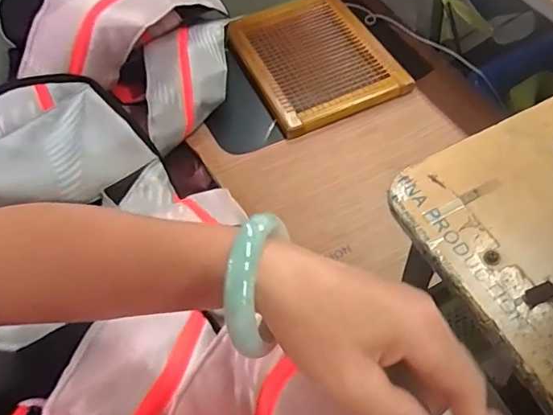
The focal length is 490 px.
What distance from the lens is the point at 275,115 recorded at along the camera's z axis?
0.809m

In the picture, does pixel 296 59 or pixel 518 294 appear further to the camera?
pixel 296 59

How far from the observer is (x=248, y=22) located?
3.154 ft

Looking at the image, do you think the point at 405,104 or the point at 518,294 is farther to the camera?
the point at 405,104

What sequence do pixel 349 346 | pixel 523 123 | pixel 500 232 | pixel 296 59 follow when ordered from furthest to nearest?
pixel 296 59 > pixel 523 123 > pixel 500 232 > pixel 349 346

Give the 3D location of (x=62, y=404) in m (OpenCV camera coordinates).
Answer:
(-0.143, 0.136, 0.357)

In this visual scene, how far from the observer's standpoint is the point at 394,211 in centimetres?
40.1

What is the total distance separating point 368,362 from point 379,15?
2.820 feet

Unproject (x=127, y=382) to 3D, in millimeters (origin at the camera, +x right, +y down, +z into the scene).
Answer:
(-103, 125, 364)

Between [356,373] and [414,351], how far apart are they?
0.028 meters

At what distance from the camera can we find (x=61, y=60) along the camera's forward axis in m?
0.773

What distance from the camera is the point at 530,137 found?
415 millimetres

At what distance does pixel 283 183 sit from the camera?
75.2 centimetres

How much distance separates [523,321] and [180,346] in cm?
26.4

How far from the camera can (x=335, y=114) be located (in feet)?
2.629

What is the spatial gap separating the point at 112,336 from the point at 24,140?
13.82 inches

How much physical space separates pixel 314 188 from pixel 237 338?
0.517 m

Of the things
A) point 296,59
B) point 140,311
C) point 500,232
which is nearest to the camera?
point 140,311

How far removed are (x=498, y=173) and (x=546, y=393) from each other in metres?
0.188

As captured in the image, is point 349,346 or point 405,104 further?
point 405,104

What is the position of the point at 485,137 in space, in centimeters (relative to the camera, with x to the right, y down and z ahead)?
(19.3, -6.5, 42.5)

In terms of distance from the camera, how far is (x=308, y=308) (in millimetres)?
220

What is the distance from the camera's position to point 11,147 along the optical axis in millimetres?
632
